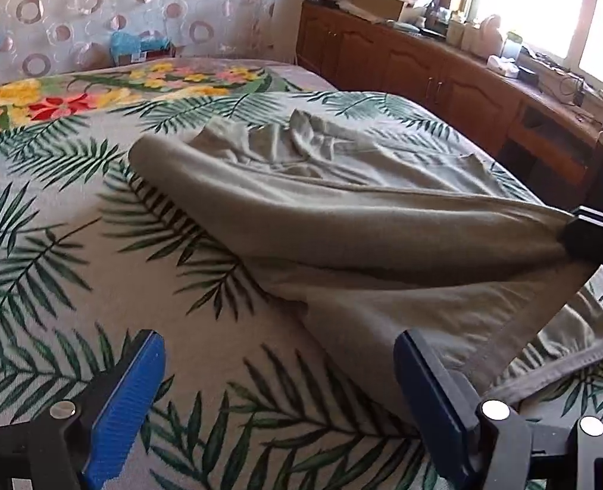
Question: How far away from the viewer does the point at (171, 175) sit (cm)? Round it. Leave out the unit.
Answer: 21

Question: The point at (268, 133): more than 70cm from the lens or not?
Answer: nope

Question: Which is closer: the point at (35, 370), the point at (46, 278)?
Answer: point at (35, 370)

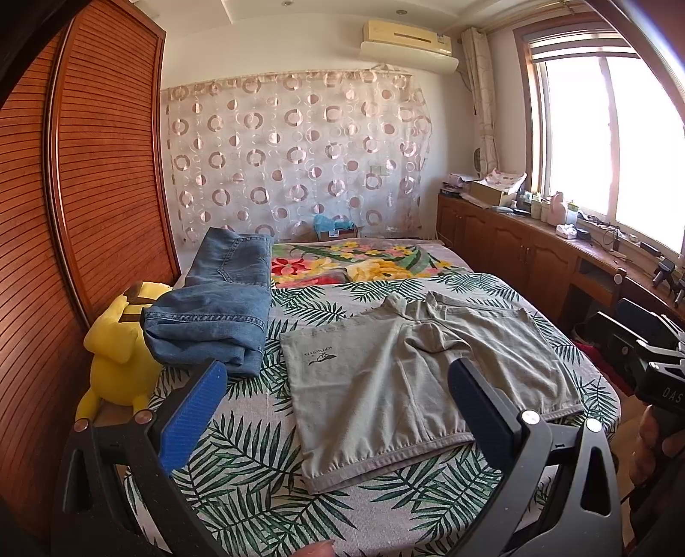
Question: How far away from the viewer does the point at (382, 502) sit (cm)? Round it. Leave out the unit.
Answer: 17

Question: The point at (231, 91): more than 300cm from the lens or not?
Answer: nope

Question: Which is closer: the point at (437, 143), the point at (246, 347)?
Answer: point at (246, 347)

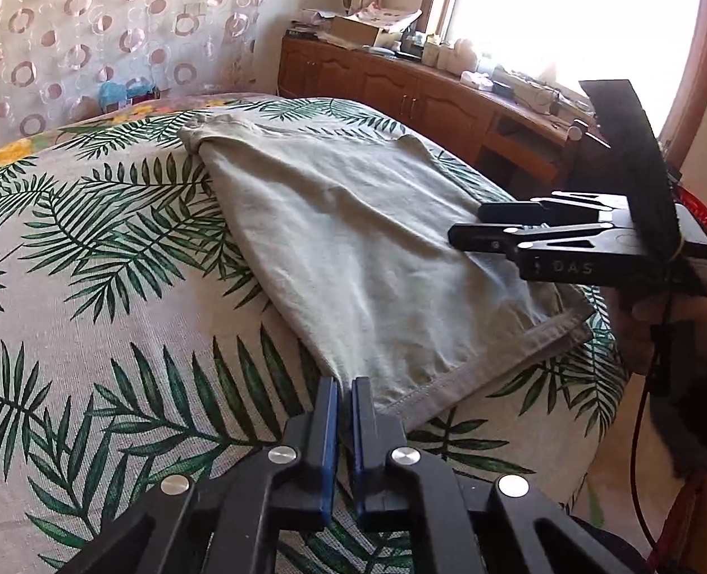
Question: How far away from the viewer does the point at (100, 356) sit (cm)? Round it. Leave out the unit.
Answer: 12

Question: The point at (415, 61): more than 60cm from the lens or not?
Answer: yep

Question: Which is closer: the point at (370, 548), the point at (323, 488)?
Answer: point at (323, 488)

